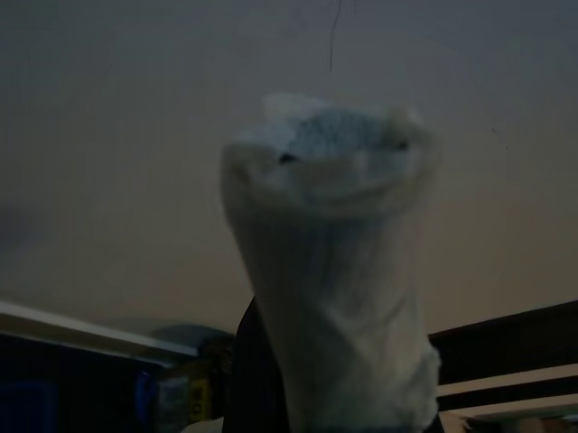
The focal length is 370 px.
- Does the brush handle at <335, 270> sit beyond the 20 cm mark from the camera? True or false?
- False.
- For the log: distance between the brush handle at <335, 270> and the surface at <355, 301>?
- 0.8 cm.
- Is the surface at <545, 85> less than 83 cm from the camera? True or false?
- True.
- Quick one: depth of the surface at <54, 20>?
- 26.4 cm.
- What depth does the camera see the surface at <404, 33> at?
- 29.4 cm.
